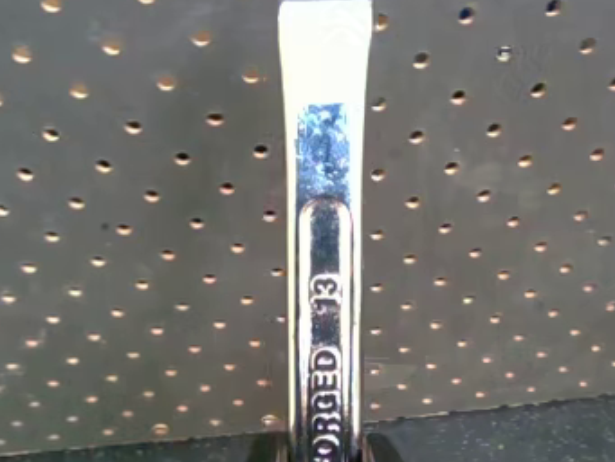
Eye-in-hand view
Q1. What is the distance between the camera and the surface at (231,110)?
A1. Maybe 186mm.

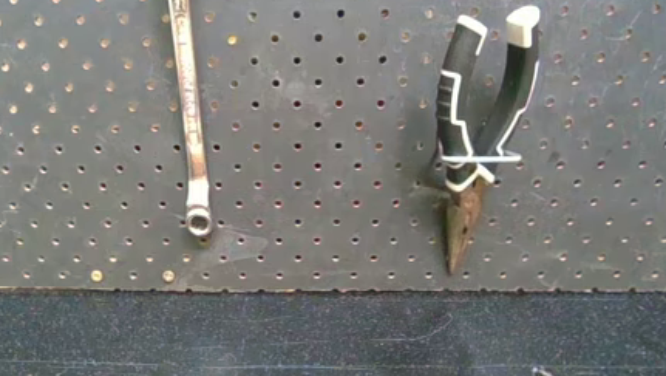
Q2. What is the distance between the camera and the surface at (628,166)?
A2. Maybe 347mm.

